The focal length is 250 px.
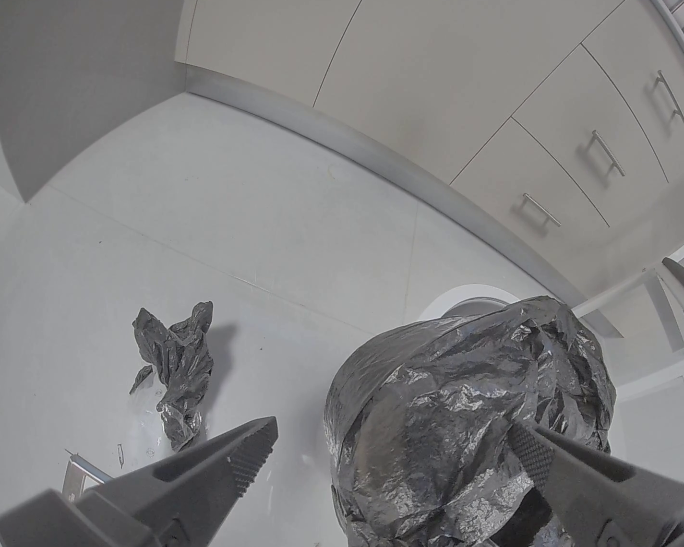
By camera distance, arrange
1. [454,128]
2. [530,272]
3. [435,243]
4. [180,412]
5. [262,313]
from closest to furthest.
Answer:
[180,412]
[262,313]
[454,128]
[435,243]
[530,272]

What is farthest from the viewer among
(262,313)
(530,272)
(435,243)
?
(530,272)

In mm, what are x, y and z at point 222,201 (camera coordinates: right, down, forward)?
(-221, -133, 442)

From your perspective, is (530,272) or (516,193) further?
(530,272)

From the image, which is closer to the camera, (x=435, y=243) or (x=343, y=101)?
(x=343, y=101)

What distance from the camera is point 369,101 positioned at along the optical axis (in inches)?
19.26

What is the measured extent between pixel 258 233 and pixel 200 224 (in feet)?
0.324

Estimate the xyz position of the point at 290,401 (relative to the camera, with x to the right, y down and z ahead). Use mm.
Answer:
(-73, 166, 304)

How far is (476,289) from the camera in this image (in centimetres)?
17.2

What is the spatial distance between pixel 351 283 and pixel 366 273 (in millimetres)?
42

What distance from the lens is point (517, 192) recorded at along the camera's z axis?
517mm

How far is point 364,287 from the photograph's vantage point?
450 mm

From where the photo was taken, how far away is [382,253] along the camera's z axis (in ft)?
1.692

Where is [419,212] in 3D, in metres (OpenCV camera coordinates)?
(0.207, -0.172, 0.656)

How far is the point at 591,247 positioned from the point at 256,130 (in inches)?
39.52

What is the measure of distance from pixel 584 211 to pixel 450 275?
1.395 ft

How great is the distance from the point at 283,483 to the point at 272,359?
16.2 cm

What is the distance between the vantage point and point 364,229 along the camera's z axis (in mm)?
536

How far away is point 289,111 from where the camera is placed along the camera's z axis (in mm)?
595

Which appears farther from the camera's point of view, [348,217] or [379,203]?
[379,203]

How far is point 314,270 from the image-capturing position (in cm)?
43.2

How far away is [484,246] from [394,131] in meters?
0.448

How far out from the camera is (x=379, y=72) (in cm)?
43.6
